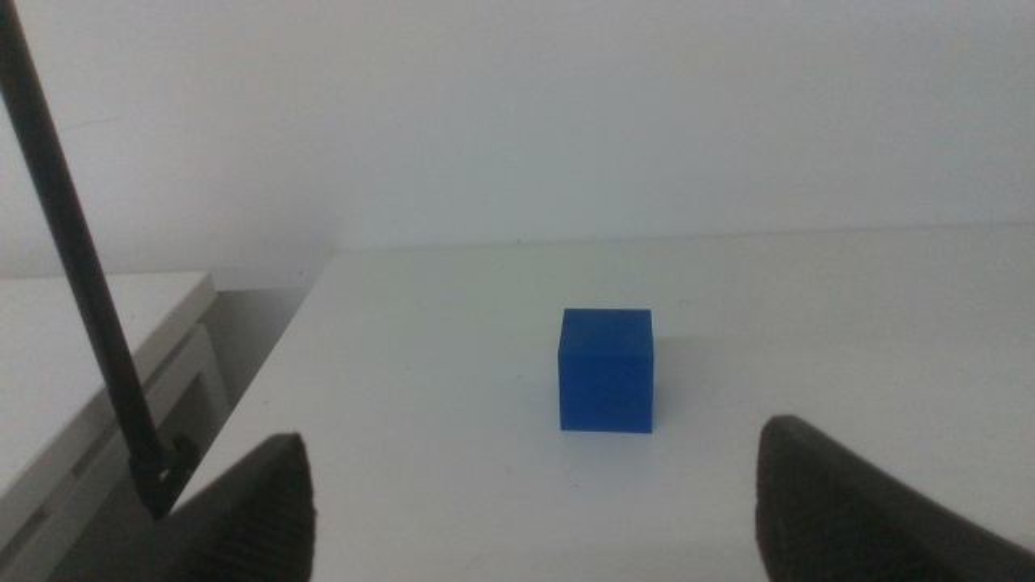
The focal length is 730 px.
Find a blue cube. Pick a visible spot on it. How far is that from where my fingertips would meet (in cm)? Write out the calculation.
Where the fingertips would meet: at (541, 481), depth ≈ 11.9 cm
Blue cube: at (607, 371), depth ≈ 39.0 cm
Ahead = object depth − fingertip depth = 39.0 − 11.9 = 27.1 cm
Right of the fingertips ≈ 4.4 cm
Down from the fingertips ≈ 1.2 cm
Total distance = √(ahead² + right² + down²) = √(27.1² + 4.4² + 1.2²) = 27.5 cm
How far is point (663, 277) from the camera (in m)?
0.582
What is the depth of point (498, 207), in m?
0.644
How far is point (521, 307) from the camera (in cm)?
55.4
